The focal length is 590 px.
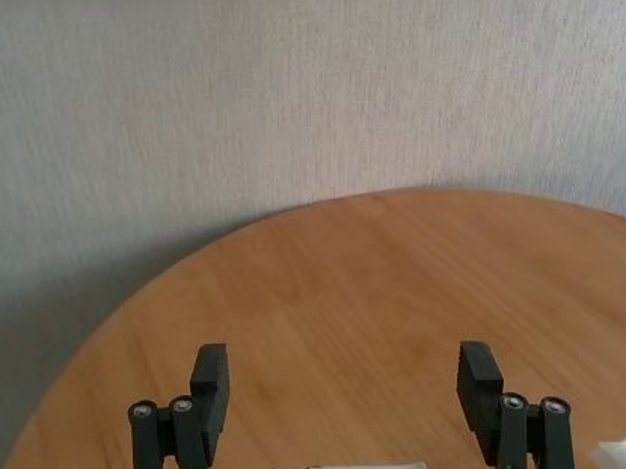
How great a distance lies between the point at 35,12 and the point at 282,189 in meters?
0.254

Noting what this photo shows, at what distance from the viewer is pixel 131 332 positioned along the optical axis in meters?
0.443

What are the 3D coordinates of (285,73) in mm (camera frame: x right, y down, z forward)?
(-23, -136, 492)

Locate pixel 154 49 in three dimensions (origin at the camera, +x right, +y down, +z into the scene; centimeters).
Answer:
(-12.4, -14.5, 45.3)

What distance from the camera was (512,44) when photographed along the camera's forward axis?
0.530 metres

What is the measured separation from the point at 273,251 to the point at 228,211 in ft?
0.230

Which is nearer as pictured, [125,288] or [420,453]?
[420,453]

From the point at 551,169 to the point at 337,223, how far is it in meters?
0.254

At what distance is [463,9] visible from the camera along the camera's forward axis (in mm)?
498

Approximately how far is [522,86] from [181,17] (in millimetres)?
325

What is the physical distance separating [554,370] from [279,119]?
293mm

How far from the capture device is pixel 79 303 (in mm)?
576

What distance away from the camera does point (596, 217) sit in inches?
21.31

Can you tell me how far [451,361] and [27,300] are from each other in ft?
1.286

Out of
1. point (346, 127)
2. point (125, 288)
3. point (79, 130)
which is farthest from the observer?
point (125, 288)

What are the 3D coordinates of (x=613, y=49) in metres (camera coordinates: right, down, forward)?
(0.290, -0.179, 0.560)

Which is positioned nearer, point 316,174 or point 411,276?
point 411,276

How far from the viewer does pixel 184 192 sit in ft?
1.752

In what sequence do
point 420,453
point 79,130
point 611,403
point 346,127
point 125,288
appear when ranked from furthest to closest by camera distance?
point 125,288 → point 346,127 → point 79,130 → point 611,403 → point 420,453

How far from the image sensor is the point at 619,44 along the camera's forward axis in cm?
55.9

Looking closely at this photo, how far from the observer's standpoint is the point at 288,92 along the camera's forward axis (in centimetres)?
50.4

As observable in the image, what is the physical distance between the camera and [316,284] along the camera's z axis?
0.482m

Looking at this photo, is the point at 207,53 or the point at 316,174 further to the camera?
the point at 316,174
